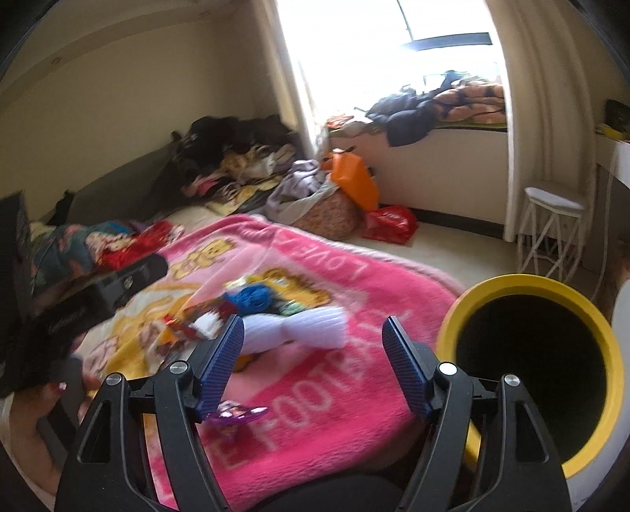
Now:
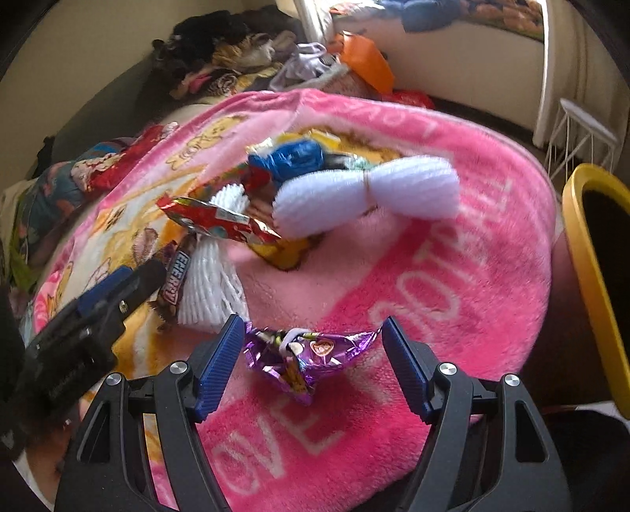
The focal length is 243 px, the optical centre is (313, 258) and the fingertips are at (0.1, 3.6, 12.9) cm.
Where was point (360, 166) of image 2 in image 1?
[292, 309]
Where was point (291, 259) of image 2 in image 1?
[241, 365]
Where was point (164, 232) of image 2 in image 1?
[164, 334]
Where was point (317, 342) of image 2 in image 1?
[238, 409]
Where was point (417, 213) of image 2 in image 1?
[317, 345]
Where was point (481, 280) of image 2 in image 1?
[354, 388]
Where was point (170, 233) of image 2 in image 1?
[168, 336]
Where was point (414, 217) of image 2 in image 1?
[316, 347]
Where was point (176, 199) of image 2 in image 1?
[174, 318]
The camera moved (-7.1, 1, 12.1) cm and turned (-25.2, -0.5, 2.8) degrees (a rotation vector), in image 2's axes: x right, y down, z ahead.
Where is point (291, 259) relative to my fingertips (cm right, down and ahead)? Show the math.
Match in image 1: (241, 365)
Lens distortion: too large to triangulate
Depth by eye ≈ 19.2 cm
Right of the camera = (x - centre x) · depth / focal length = (291 - 313) · 19.2 / 243 = -1.7 cm
Down from the camera = (y - centre y) · depth / focal length = (259 - 258) · 19.2 / 243 = 0.1 cm
Offset = (right, down, depth) - fingertips = (-1.7, 0.1, 19.2) - (0.1, 3.6, 12.9) = (-1.8, -3.5, 6.3) cm
Between the fingers? no
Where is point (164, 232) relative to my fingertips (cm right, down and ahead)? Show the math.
Match in image 1: (164, 334)
Lens distortion: too large to triangulate
Depth by eye ≈ 23.6 cm
Right of the camera ≈ -16.9 cm
Down from the camera ≈ -3.0 cm
Offset = (right, down, depth) - fingertips = (-16.9, -3.0, 23.6) - (0.1, 3.6, 12.9) = (-17.0, -6.6, 10.7) cm
Between the fingers? no
